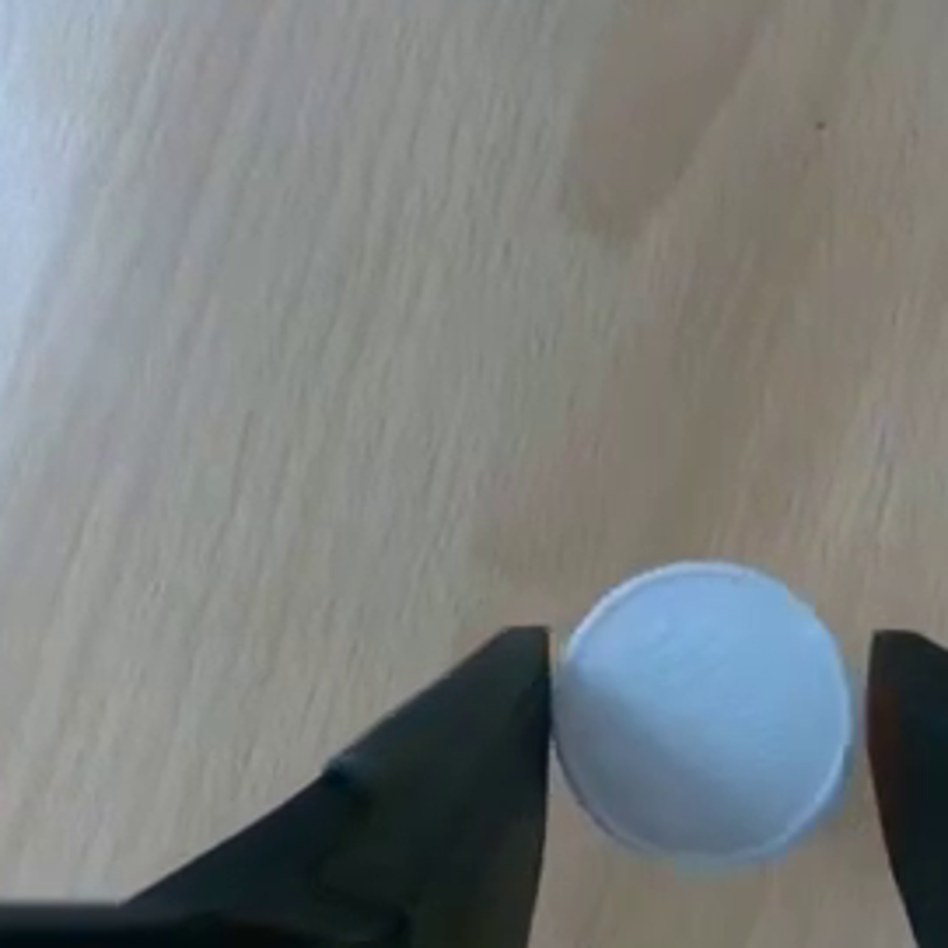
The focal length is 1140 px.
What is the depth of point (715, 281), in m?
0.168
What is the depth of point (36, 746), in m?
0.173
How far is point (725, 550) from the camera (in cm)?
16.1
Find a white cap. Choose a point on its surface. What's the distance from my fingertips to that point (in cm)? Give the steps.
Where the fingertips would meet: at (731, 686), depth: about 11.0 cm
White cap: at (701, 708), depth: about 9.7 cm
Forward = object depth - fingertip depth = 9.7 - 11.0 = -1.3 cm
Right of the fingertips: about -0.4 cm
Down from the fingertips: about 0.0 cm
Distance = sqrt(forward^2 + right^2 + down^2) = sqrt((-1.3)^2 + (-0.4)^2 + 0.0^2) = 1.4 cm
